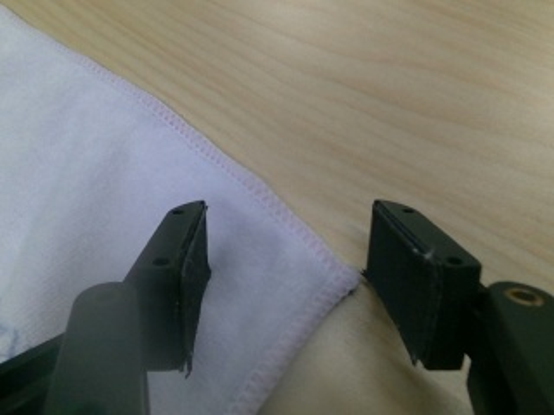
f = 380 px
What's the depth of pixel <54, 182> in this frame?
0.131 m.
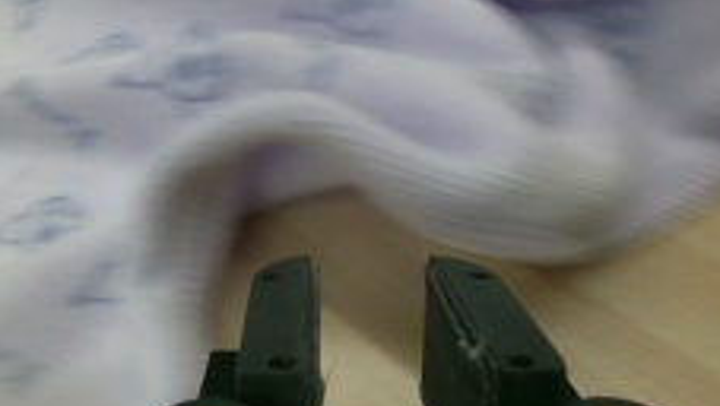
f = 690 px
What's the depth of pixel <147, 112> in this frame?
0.197 m.
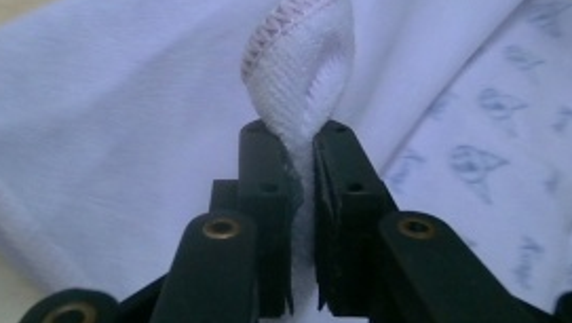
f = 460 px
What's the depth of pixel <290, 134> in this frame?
0.103 m.
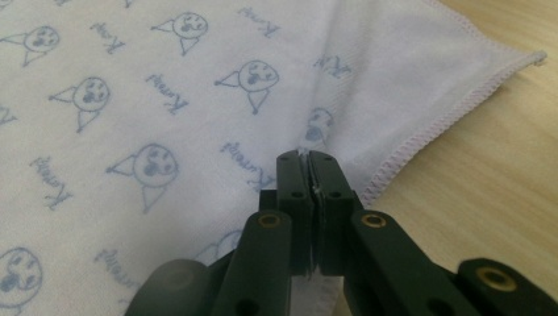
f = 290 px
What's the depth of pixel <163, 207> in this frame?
0.105 m.
